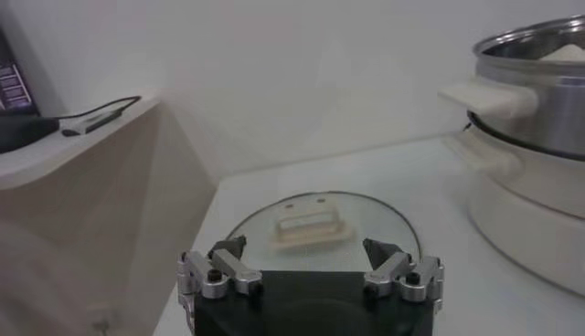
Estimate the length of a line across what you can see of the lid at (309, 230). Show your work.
Actual size ≈ 26.6 cm
Edges: (234, 230), (414, 232)
Size in the image = sqrt((414 - 234)^2 + (232 - 230)^2) = 180 px
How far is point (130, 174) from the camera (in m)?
0.666
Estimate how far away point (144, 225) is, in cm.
72.7
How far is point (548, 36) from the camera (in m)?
0.357
